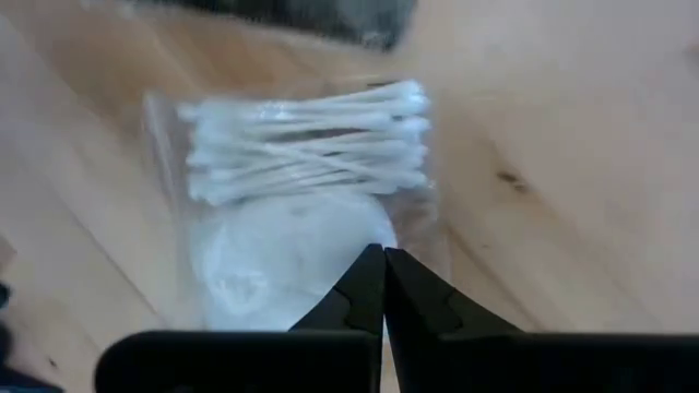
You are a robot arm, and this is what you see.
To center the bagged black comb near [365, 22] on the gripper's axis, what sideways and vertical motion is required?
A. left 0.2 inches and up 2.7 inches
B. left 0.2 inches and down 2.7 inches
A.
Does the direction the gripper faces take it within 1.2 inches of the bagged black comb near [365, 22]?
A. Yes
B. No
B.
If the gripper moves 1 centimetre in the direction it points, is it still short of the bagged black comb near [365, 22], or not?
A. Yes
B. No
A.
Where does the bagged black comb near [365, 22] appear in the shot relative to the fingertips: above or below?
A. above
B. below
A.
